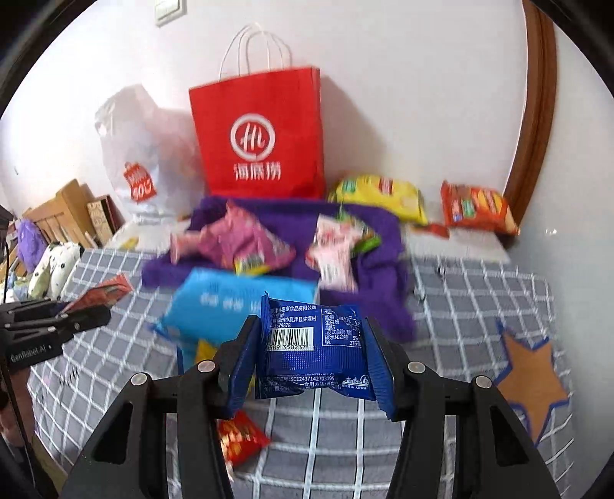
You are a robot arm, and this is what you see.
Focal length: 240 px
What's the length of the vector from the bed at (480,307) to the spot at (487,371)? around 0.098 metres
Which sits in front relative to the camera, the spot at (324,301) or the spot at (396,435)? the spot at (396,435)
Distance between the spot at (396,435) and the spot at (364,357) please around 0.144 metres
